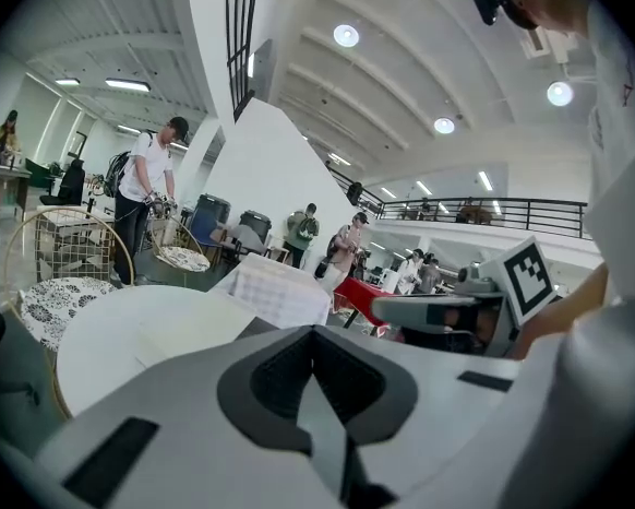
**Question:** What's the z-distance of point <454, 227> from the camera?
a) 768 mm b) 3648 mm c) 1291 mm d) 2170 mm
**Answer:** b) 3648 mm

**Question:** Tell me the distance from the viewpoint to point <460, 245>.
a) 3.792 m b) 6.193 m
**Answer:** a) 3.792 m

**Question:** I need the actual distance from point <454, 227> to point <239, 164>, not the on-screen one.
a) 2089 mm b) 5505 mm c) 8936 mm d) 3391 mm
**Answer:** b) 5505 mm

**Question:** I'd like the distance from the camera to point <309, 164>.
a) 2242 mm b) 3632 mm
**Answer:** b) 3632 mm

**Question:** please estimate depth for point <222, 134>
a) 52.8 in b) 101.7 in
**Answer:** b) 101.7 in

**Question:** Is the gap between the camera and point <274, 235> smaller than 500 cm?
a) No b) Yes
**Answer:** b) Yes

